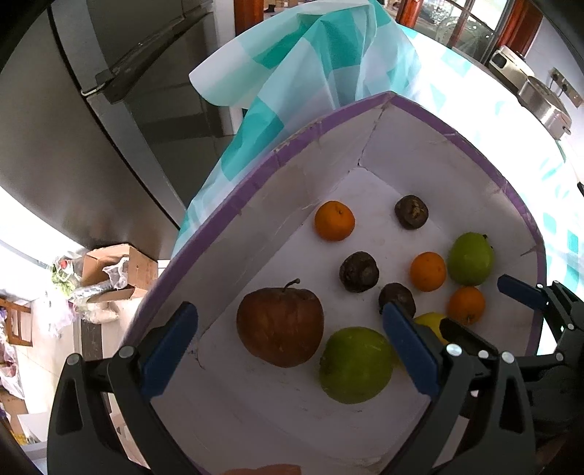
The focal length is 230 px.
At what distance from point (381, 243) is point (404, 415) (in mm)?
196

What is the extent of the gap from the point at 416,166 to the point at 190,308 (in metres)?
0.249

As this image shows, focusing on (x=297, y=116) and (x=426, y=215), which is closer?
(x=297, y=116)

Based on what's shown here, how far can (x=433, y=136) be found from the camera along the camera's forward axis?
17.3 centimetres

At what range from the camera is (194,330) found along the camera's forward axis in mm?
99

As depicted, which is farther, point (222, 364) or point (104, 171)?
point (104, 171)

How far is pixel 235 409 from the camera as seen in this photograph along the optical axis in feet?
0.490

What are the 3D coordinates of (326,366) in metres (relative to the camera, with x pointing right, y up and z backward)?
(0.026, -0.094, -0.147)

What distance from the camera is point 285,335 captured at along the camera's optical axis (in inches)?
5.42

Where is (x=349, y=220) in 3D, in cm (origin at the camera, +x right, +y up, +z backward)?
(5.5, 1.8, -20.4)

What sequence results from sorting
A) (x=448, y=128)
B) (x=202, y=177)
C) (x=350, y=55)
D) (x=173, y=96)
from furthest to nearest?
(x=202, y=177), (x=173, y=96), (x=448, y=128), (x=350, y=55)

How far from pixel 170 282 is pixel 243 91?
0.539 ft

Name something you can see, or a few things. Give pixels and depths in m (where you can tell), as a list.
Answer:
- steel fridge [91,128]
- teal-and-white checked cloth [329,59]: 0.131 m
- brown-red apple [280,326]: 0.139 m

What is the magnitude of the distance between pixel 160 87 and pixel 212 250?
1.277 feet

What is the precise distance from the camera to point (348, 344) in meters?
0.147

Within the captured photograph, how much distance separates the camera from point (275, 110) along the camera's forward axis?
0.434ft

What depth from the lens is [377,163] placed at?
24.4 centimetres

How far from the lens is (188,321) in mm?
93
